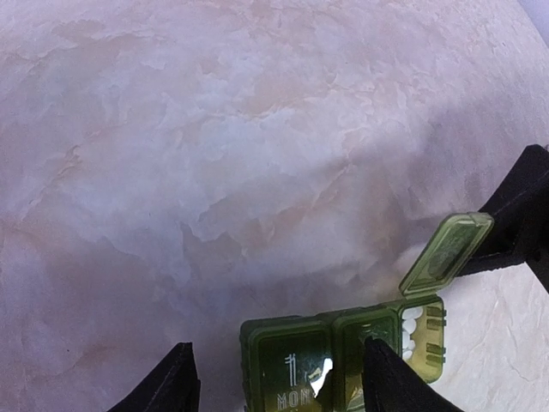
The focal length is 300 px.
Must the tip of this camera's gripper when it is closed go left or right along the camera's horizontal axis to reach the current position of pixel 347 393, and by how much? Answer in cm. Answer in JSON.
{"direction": "right", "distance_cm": 2.4}

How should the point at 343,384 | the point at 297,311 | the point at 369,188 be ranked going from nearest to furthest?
the point at 343,384
the point at 297,311
the point at 369,188

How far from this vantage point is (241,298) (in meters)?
0.112

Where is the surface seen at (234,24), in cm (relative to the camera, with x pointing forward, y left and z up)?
(13.5, 2.1, 9.3)

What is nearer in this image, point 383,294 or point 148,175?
point 148,175

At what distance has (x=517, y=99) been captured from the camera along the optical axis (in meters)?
0.218

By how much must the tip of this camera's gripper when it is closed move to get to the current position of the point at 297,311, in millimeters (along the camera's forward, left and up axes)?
(23, -7, 9)

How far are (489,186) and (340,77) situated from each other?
0.412 feet

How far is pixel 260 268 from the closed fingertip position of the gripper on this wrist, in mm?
35

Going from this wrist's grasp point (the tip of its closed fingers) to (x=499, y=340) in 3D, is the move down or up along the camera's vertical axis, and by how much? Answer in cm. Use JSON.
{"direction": "down", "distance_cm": 4.0}

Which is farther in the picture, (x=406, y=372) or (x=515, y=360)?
(x=515, y=360)

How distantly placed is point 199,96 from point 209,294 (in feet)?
0.268

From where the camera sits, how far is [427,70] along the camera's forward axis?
6.83 inches

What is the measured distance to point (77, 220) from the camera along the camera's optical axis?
0.098 metres

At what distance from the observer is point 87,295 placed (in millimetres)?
94

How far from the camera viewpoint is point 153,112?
0.376ft

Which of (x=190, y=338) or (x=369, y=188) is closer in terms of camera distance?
(x=190, y=338)

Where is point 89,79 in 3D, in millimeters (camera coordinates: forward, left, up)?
(108, 82, 56)

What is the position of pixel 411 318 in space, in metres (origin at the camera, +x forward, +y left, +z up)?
(0.108, -0.055, -0.045)

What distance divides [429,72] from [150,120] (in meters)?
0.175

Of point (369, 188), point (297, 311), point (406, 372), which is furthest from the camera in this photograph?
point (369, 188)

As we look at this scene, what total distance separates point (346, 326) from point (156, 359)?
70 mm

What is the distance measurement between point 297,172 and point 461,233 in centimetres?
7.1

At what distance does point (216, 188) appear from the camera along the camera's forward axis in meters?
0.117

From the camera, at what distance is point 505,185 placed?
10.3cm

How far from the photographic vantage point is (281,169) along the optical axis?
0.126 metres

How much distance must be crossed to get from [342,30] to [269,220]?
122 mm
